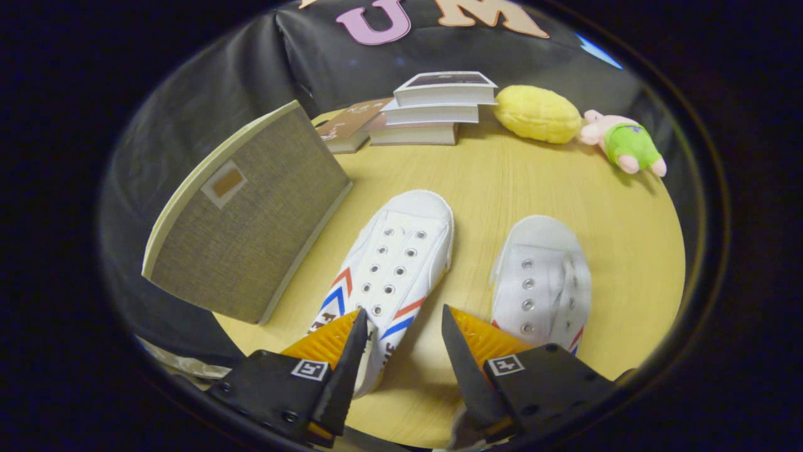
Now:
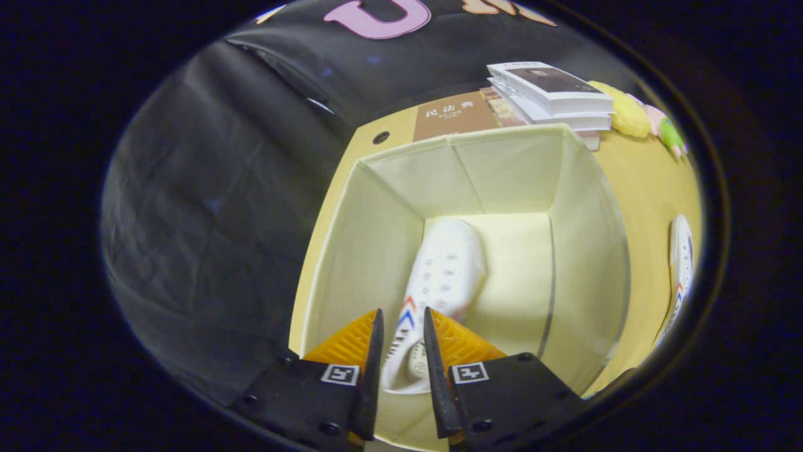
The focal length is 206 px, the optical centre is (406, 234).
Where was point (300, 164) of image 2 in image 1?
hidden
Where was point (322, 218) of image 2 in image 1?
hidden
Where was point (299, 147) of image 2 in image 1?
hidden
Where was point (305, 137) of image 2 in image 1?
hidden
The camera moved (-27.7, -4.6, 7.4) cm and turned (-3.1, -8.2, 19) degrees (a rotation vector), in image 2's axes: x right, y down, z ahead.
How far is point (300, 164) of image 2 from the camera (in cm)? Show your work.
In image 1: hidden, so can't triangulate
Estimated depth ≈ 60.2 cm
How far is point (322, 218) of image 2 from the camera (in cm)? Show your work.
In image 1: hidden, so can't triangulate
Estimated depth ≈ 52.4 cm
